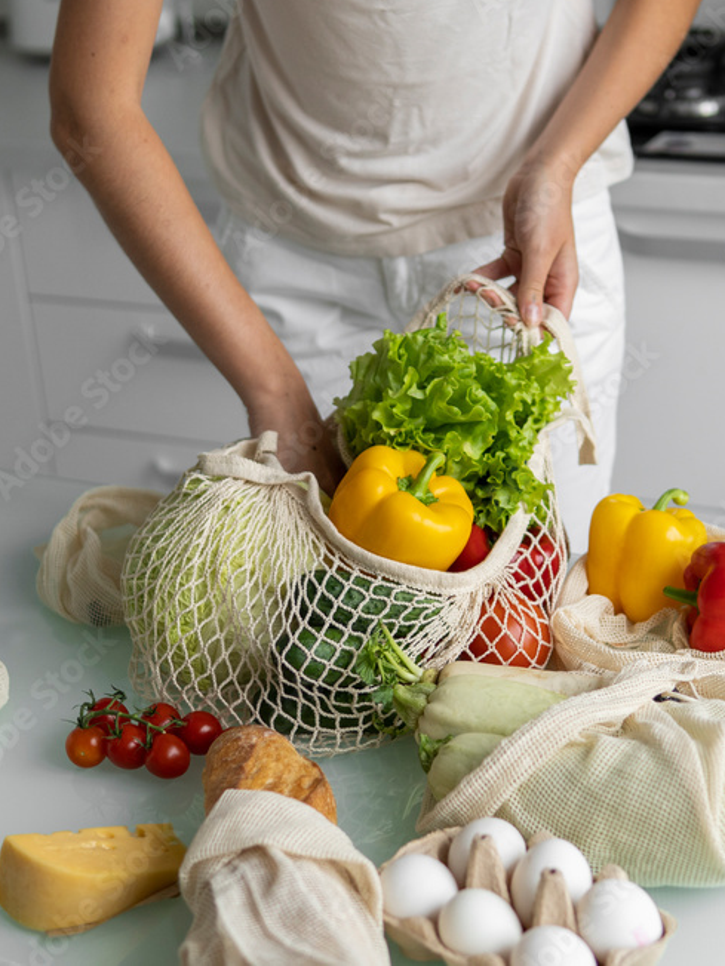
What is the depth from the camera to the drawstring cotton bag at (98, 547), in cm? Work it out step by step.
Edges: (113, 485), (71, 621)
Actual size across the view ≈ 10.1 cm
Size in the image = √((113 - 71)² + (621 - 485)²) = 142 px
Focal length ≈ 1470 px
Distance = focal length × actual size / size in the image = 1470 × 10.1 / 142 = 104.6 cm
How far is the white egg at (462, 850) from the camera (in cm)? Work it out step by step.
Edges: (447, 863), (525, 840)
Actual size across the view ≈ 4.1 cm
Size in the image = √((525 - 447)² + (863 - 840)²) = 81 px
Distance = focal length × actual size / size in the image = 1470 × 4.1 / 81 = 74.4 cm
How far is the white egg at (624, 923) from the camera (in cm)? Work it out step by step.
Edges: (578, 931), (657, 909)
Actual size across the view ≈ 3.8 cm
Size in the image = √((657 - 578)² + (931 - 909)²) = 82 px
Distance = focal length × actual size / size in the image = 1470 × 3.8 / 82 = 68.1 cm
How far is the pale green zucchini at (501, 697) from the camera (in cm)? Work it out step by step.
Edges: (442, 671), (566, 697)
Actual size across the view ≈ 7.2 cm
Size in the image = √((566 - 442)² + (697 - 671)²) = 127 px
Distance = focal length × actual size / size in the image = 1470 × 7.2 / 127 = 83.3 cm
